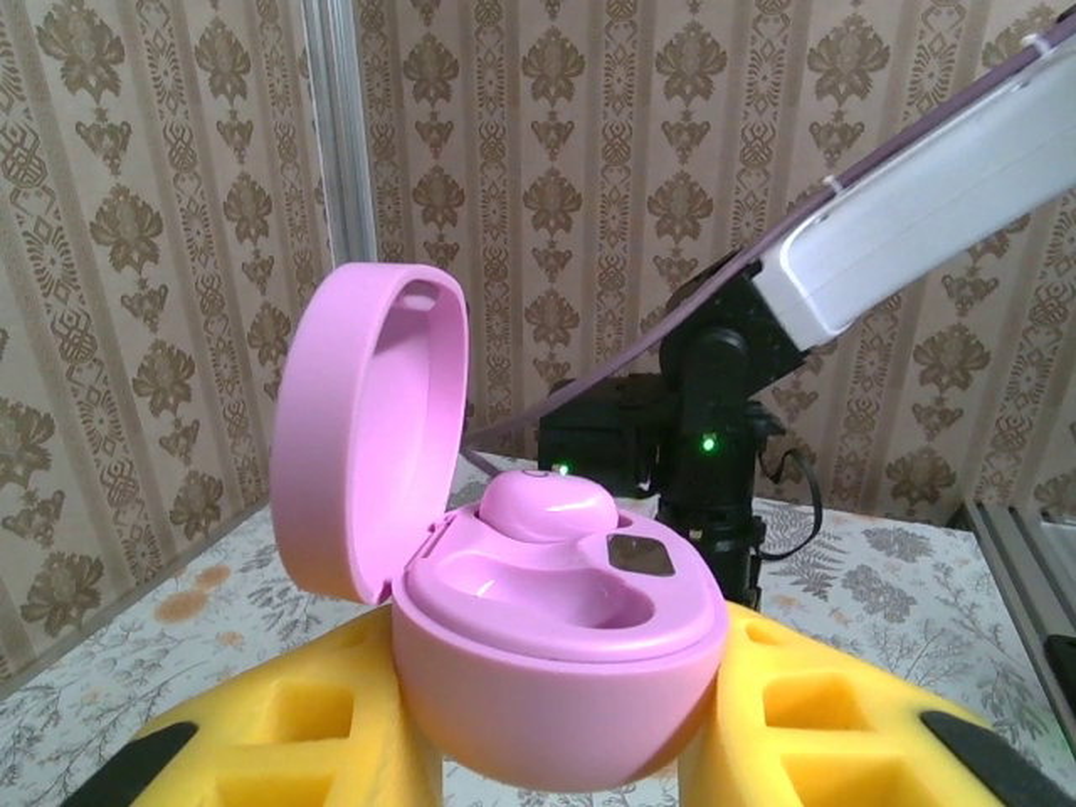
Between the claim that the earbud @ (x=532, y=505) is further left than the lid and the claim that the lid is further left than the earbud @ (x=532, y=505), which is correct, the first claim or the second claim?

the second claim

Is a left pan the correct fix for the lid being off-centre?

yes

